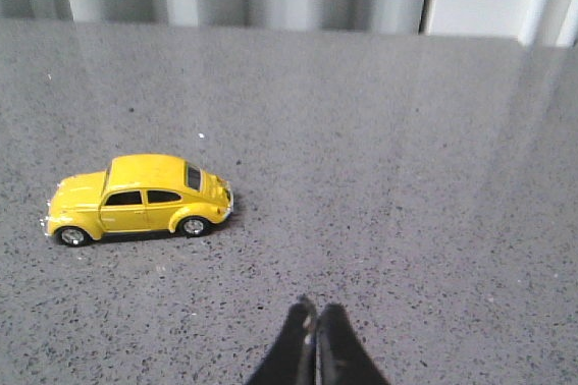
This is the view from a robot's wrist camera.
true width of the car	1.9 in
